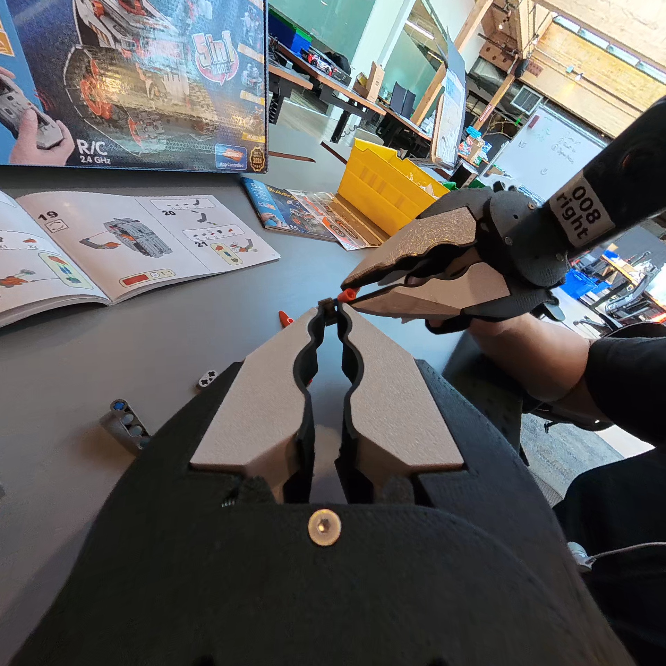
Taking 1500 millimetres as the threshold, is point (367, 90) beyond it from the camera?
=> yes
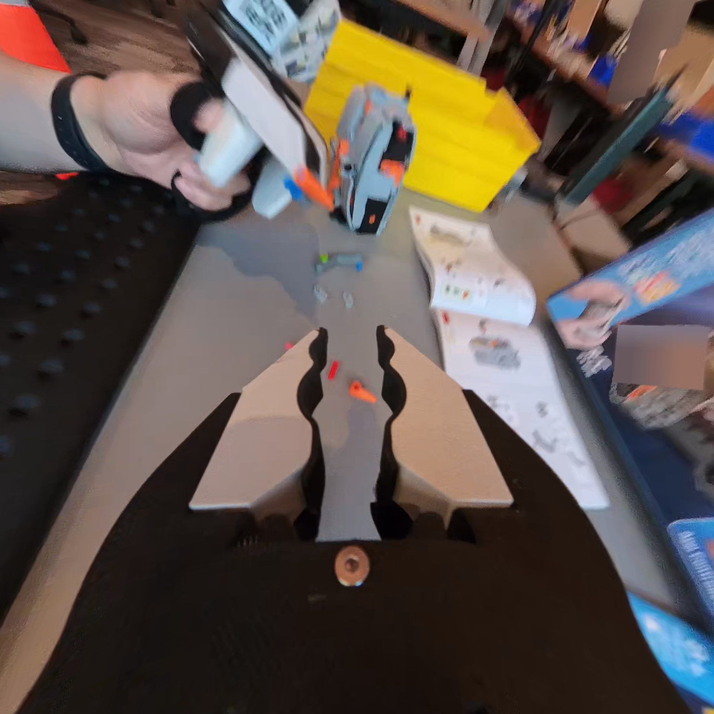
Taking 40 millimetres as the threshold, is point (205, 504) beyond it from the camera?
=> yes
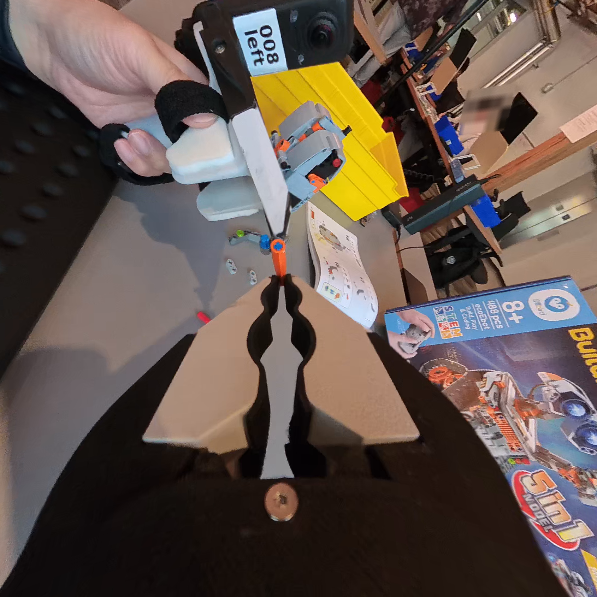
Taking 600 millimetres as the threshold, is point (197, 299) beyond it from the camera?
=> no
